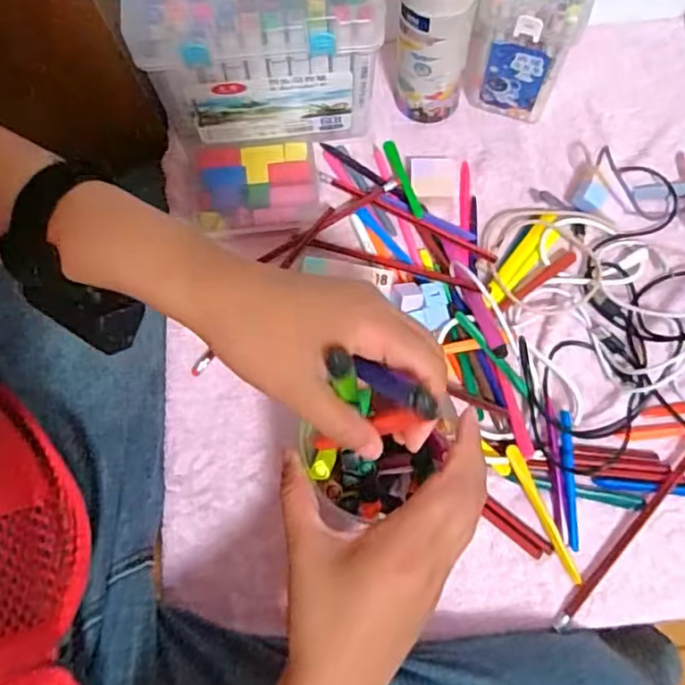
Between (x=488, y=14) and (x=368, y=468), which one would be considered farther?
(x=488, y=14)

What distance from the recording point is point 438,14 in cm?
46.4

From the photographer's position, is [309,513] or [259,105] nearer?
[309,513]

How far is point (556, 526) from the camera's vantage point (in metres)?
0.489

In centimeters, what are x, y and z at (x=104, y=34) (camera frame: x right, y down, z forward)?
(-19.4, -25.4, 48.1)

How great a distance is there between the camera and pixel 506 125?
22.97 inches

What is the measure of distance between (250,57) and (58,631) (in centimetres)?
39.4

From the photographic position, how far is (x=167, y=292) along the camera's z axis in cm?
30.8

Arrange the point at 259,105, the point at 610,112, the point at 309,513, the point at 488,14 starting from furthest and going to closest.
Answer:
the point at 610,112, the point at 259,105, the point at 488,14, the point at 309,513

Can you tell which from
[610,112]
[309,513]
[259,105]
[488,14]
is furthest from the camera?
[610,112]

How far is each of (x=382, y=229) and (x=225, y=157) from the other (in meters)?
0.161

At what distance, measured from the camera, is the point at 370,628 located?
330mm

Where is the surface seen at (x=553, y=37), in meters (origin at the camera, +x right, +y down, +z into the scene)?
(0.172, -0.249, 0.463)

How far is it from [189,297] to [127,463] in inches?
8.81

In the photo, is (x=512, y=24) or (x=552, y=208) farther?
(x=552, y=208)

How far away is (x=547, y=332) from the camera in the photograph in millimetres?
521

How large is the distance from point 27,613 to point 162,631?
0.125 metres

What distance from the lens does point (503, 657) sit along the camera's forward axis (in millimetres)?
443

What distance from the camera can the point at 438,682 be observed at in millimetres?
426

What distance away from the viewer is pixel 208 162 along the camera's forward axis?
1.839 feet

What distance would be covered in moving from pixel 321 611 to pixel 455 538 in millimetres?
82

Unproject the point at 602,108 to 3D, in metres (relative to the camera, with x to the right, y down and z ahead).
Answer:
(0.259, -0.236, 0.574)

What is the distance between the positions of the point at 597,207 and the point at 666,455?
0.217 metres
